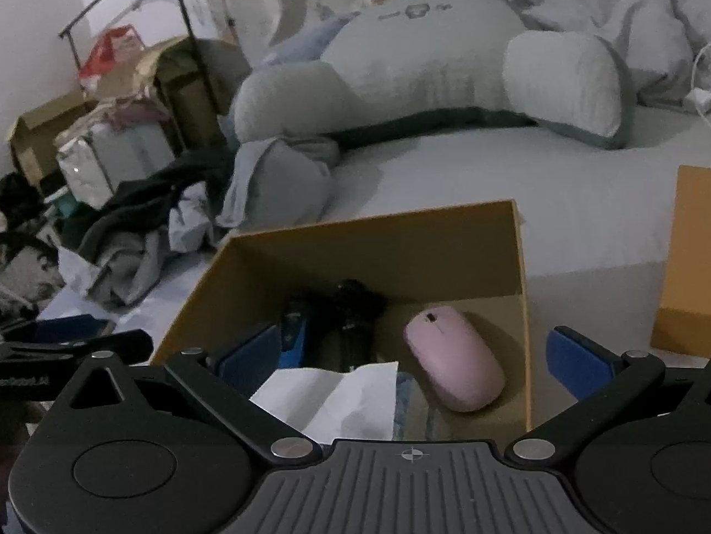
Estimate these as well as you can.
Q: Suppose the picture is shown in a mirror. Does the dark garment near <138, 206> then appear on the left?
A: no
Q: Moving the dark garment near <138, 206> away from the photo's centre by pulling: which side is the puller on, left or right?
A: left
